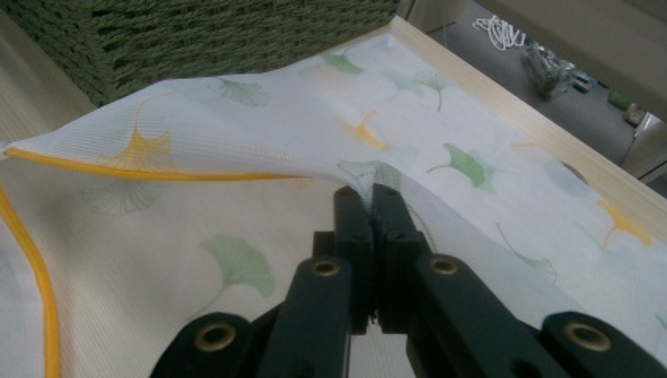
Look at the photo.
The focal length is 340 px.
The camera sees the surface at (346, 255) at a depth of 7.9 cm.
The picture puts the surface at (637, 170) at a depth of 145.1 cm.
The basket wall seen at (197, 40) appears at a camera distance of 25.7 cm.
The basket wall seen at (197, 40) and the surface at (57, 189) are 14.2 cm apart.
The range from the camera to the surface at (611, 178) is 37.2 cm.
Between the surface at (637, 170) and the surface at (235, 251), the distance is 184.0 cm.
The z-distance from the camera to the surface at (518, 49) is 207.1 cm.
